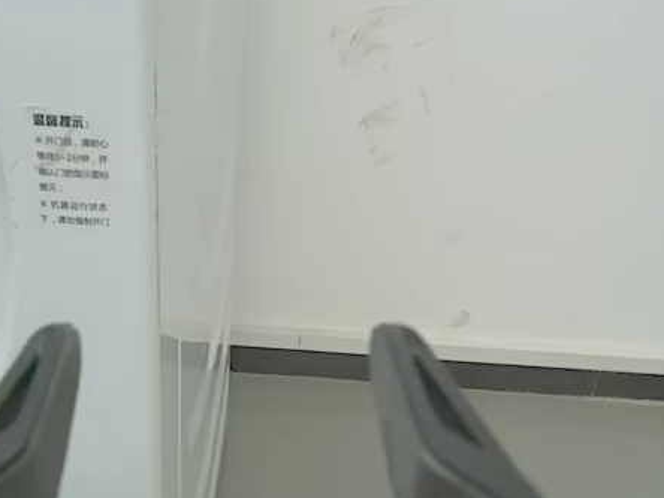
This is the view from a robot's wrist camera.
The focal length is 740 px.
The depth of point column 443, row 235 is 97 cm.
The depth of point column 335, row 268 is 99 cm.
The depth of point column 50, row 109 is 28 cm.
The depth of point column 130, row 359 is 33 cm.
The depth of point column 572, row 97 is 92 cm.
The depth of point column 344, row 222 is 97 cm.
